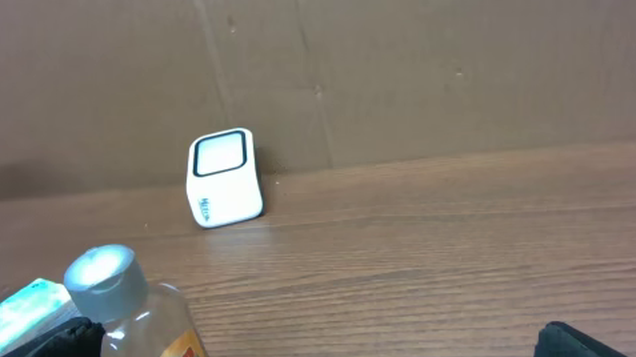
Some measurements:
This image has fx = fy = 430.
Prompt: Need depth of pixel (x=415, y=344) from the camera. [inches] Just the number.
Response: 12.6

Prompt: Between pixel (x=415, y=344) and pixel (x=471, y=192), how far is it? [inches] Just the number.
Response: 9.5

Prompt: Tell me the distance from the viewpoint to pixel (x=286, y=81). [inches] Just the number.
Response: 24.4

